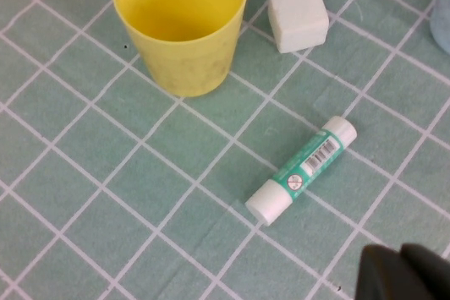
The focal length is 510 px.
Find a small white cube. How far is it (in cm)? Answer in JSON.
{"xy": [298, 13], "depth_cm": 39.0}
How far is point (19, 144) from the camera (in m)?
0.399
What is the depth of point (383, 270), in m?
0.098
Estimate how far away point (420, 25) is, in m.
0.417
